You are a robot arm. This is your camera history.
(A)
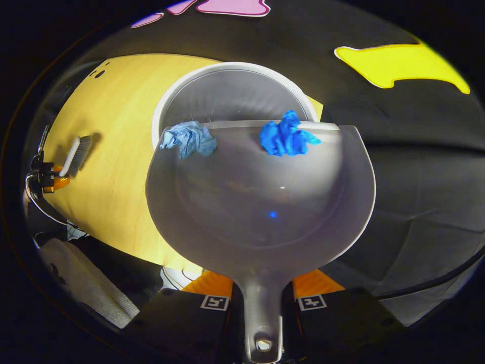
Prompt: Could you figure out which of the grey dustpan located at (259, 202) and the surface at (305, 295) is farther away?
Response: the grey dustpan located at (259, 202)

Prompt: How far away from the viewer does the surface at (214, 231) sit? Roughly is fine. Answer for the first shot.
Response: roughly 15 cm

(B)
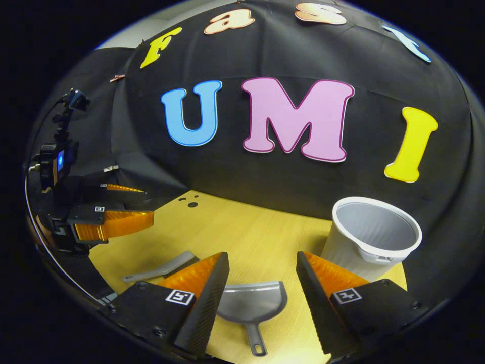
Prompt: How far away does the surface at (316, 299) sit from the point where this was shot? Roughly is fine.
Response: roughly 7 cm

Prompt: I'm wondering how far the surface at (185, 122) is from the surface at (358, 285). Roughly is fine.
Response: roughly 72 cm

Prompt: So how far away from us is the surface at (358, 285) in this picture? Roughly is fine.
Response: roughly 6 cm

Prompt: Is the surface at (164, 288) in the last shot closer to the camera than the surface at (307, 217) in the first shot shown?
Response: yep

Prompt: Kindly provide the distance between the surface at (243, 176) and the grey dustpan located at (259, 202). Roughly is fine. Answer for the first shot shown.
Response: roughly 3 cm

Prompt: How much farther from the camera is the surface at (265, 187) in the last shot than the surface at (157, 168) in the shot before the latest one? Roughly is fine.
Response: 48 cm

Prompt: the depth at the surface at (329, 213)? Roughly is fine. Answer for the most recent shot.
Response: roughly 55 cm

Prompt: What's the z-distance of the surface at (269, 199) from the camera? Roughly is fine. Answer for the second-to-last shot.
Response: roughly 16 cm

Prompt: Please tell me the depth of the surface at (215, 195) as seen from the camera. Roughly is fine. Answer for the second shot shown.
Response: roughly 78 cm

